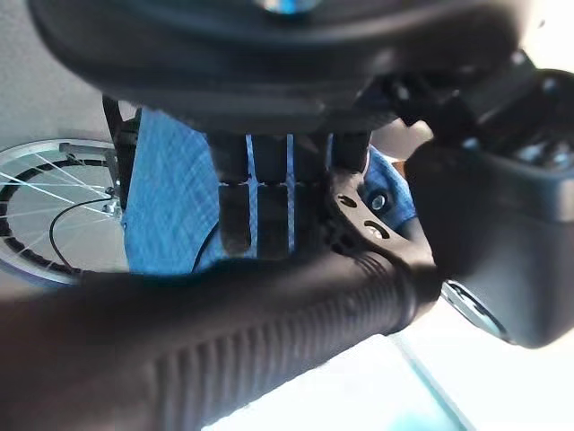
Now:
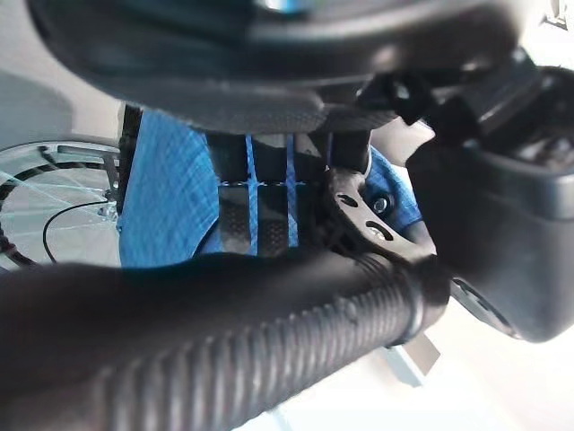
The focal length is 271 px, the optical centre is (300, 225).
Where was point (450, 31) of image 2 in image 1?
on the gripper
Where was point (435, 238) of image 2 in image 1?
on the gripper
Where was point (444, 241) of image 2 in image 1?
on the gripper
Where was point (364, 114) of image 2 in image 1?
on the gripper
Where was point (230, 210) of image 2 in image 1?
on the gripper
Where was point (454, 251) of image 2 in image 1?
on the gripper
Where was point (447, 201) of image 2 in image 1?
on the gripper
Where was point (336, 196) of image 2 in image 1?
on the gripper
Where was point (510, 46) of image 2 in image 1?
on the gripper
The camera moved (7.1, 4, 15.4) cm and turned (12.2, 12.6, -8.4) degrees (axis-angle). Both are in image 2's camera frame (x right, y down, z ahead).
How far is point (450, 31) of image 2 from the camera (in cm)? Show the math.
Match in image 1: it moves with the camera, so can't triangulate
Estimated depth ≈ 4.7 cm
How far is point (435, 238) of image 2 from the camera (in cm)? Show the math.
Match in image 1: it moves with the camera, so can't triangulate
Estimated depth ≈ 8.0 cm
